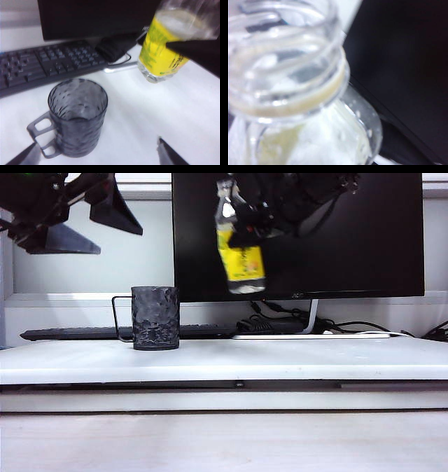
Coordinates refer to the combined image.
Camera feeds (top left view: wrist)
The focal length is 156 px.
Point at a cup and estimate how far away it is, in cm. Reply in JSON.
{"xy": [77, 117], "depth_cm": 28.5}
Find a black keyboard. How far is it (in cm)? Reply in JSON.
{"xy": [44, 65], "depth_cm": 35.5}
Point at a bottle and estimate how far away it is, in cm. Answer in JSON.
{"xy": [161, 52], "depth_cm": 20.9}
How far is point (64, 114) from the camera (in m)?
0.266
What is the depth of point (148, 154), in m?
0.262
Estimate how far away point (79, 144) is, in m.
0.215
